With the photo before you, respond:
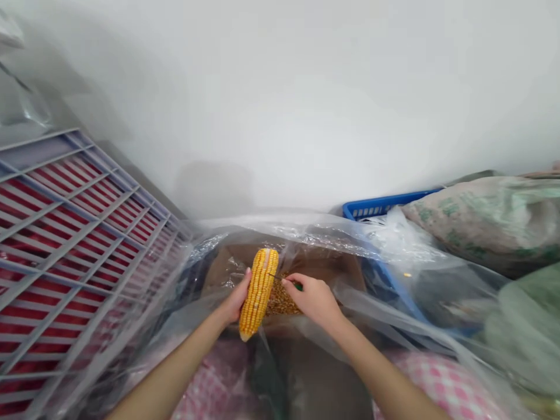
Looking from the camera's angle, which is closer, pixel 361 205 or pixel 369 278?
pixel 369 278

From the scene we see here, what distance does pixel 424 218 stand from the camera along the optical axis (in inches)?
19.21

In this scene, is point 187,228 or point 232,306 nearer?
point 232,306

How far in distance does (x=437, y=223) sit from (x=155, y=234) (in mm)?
703

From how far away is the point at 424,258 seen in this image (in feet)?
1.272

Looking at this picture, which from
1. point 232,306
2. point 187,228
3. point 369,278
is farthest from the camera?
point 187,228

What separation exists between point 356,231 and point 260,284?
322 millimetres

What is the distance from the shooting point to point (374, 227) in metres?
0.505

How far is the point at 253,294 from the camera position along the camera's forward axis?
36.1cm

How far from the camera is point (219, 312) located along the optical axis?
333mm

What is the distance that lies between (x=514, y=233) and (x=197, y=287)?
75.6 cm

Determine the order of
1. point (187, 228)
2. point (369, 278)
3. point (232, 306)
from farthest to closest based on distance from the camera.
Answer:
1. point (187, 228)
2. point (369, 278)
3. point (232, 306)

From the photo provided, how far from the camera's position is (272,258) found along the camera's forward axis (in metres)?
0.407

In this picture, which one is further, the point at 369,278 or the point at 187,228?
the point at 187,228

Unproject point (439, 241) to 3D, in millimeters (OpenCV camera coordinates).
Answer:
(412, 107, 466)

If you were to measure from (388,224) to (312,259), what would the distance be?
275 mm

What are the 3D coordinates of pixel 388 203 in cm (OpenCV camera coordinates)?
(37.8, -3.2, 63.1)

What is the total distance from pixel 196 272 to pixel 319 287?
434mm

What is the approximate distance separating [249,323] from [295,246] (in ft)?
1.015

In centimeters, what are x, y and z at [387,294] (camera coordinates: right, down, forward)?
(21.9, 22.8, 37.0)

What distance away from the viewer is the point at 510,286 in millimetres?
278

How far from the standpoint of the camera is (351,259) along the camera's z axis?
590mm

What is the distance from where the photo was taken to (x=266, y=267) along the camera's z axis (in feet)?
1.283
